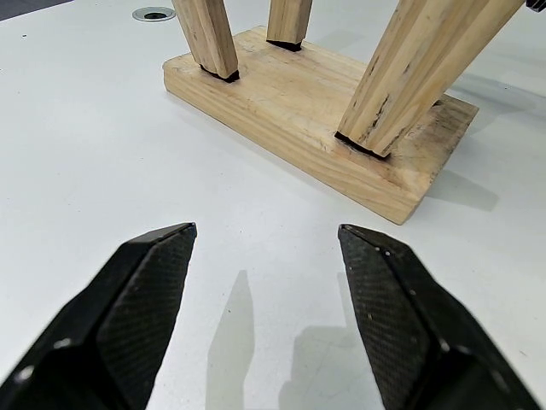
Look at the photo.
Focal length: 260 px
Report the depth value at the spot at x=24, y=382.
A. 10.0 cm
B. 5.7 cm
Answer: A.
